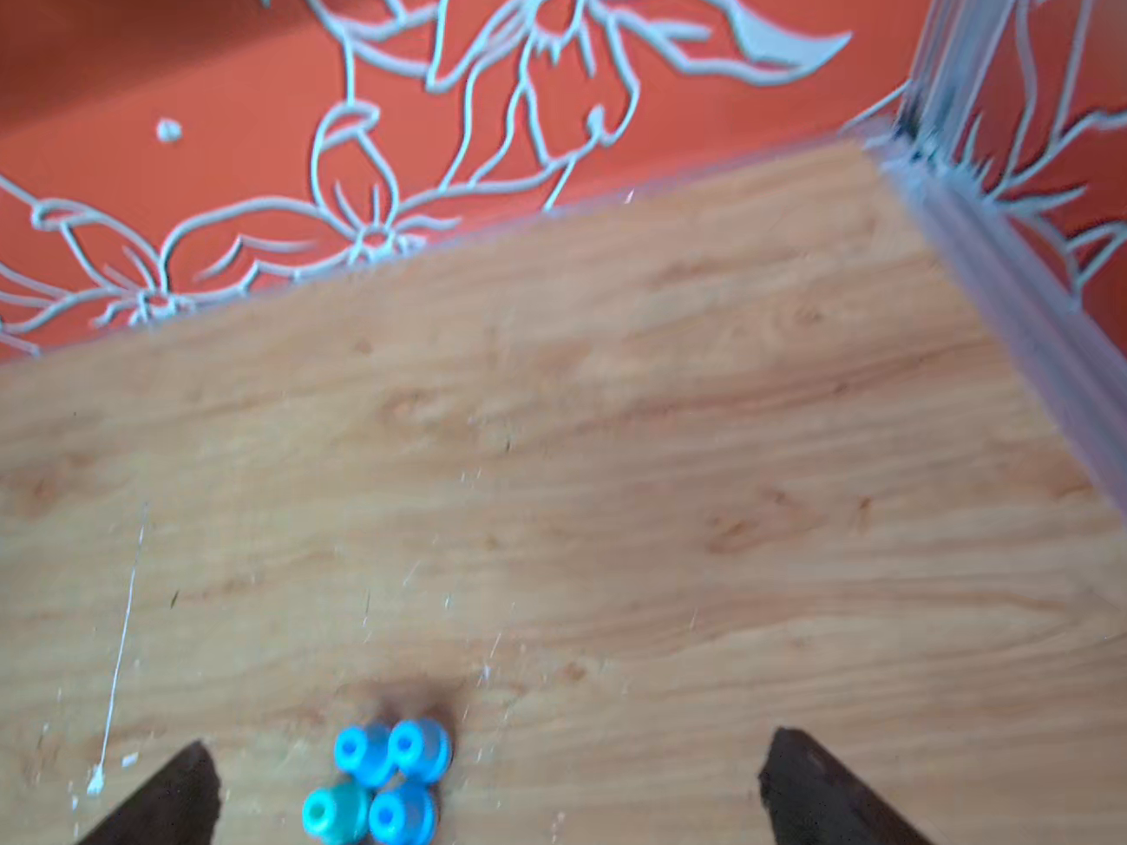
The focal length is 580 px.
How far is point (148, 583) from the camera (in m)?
0.397
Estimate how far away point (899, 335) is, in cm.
35.3
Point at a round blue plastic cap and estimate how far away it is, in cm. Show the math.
Pixel: (420, 744)
Edges: (421, 719), (421, 782)
Size in the image = 782 - 719 = 63 px
Physical size ≈ 2.8 cm
Distance from the camera = focal length × physical size / size in the image = 580 × 2.8 / 63 = 25.8 cm
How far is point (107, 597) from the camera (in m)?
0.399
